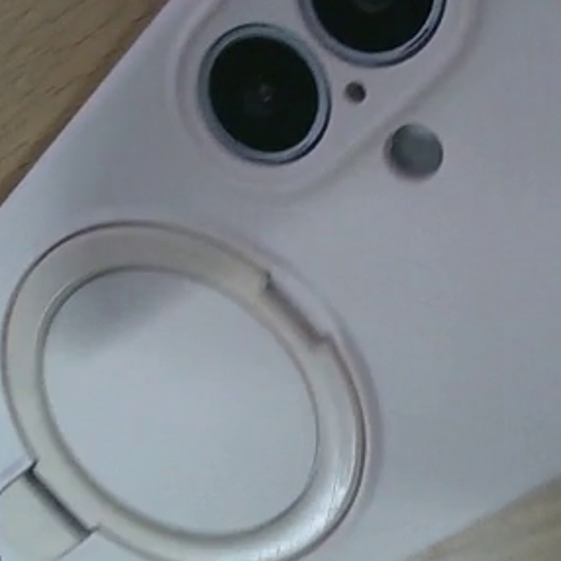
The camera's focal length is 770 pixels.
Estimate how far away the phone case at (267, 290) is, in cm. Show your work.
Physical size ~ 7.5 cm
Edge pixels: (86, 103), (485, 515)
Size in the image = sqrt((485 - 86)**2 + (515 - 103)**2) = 574 px
Depth = focal length * physical size / size in the image = 770 * 7.5 / 574 = 10.1 cm
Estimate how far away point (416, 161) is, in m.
0.088
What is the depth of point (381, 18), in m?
0.085
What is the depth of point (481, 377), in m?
0.095
